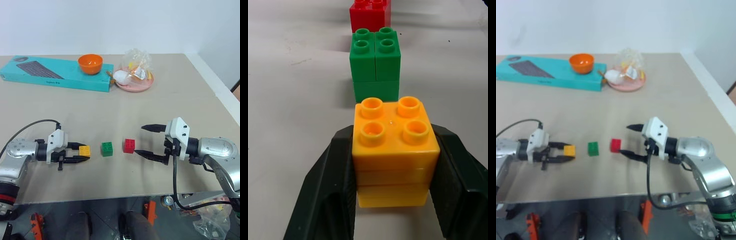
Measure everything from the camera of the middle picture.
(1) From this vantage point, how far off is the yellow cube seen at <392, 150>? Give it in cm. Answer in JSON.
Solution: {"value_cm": 6.9}
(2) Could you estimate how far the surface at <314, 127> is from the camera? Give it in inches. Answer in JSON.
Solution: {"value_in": 5.2}
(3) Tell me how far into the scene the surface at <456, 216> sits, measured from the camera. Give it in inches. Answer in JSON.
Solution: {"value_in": 2.5}
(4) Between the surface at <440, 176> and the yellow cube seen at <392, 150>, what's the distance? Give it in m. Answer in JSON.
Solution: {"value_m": 0.020}
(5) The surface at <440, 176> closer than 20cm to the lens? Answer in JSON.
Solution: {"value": true}
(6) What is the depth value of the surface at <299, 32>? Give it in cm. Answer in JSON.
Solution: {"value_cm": 22.5}
